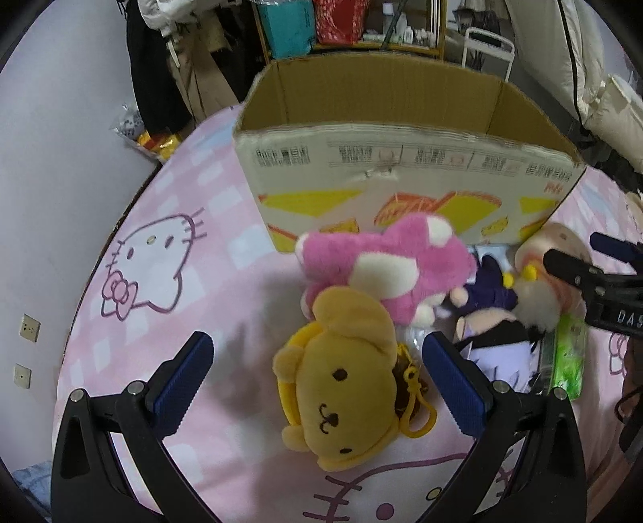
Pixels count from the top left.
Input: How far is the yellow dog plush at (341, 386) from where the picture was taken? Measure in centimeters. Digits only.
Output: 10.8
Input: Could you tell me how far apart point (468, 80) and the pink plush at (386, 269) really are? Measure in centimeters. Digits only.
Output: 22.0
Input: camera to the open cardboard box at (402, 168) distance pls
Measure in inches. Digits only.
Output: 4.5
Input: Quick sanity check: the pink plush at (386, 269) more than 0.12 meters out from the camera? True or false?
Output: true
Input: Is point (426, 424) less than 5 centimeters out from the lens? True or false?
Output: false
